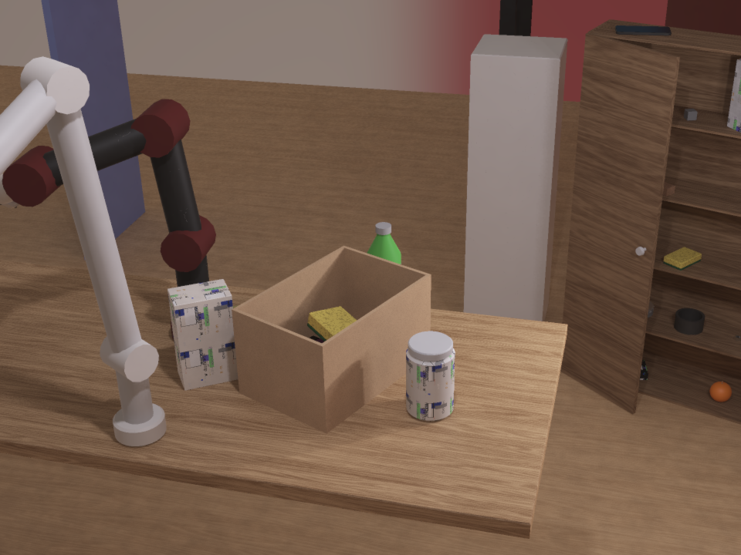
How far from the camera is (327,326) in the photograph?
1813 mm

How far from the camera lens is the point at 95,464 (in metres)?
1.672

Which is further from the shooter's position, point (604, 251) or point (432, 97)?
point (432, 97)

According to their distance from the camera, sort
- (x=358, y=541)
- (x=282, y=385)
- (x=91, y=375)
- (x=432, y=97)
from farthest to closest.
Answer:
(x=432, y=97), (x=358, y=541), (x=91, y=375), (x=282, y=385)

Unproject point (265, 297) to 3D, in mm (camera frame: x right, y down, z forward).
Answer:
(-182, 36, 1785)

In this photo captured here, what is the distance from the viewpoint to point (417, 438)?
1.684 metres

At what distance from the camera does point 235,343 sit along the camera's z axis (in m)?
1.761

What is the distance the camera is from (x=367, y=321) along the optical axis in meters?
1.704

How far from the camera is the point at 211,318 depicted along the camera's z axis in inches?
69.85

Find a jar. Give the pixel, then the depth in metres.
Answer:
(430,376), 1.677 metres

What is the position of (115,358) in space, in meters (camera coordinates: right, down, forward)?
(-0.400, 0.128, 1.612)

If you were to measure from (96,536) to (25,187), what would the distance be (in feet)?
4.790

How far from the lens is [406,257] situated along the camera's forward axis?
4353 millimetres

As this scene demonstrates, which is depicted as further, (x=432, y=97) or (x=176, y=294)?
(x=432, y=97)

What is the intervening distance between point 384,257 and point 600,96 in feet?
4.489

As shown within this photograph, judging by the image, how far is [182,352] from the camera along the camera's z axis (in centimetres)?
178.4

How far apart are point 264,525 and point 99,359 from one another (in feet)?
3.745

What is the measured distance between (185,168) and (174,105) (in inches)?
4.40
